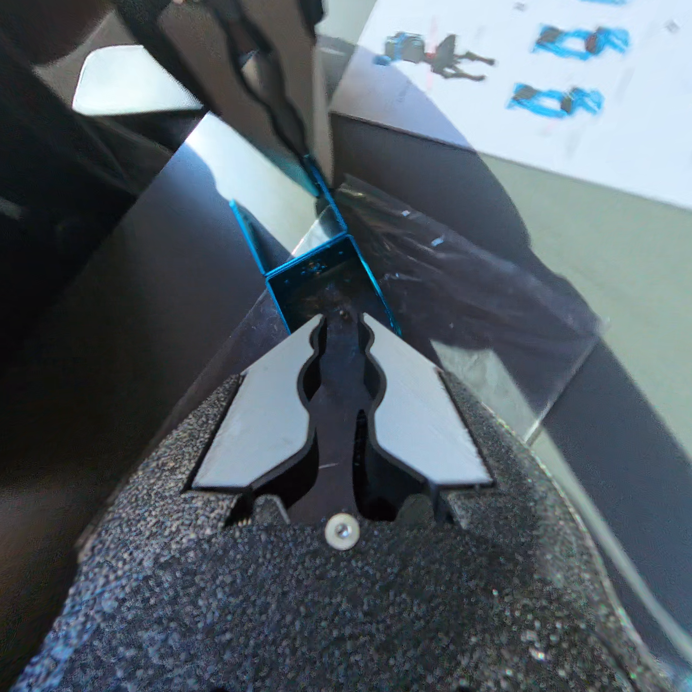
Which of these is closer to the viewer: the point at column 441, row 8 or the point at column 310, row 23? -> point at column 310, row 23
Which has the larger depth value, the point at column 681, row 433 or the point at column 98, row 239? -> point at column 98, row 239
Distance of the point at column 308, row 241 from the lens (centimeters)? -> 19.3
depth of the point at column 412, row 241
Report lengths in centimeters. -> 18.1
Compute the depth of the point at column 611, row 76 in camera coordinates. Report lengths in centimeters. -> 17.2
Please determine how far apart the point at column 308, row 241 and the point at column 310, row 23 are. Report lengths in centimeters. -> 10.0
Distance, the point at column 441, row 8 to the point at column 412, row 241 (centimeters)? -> 16.7
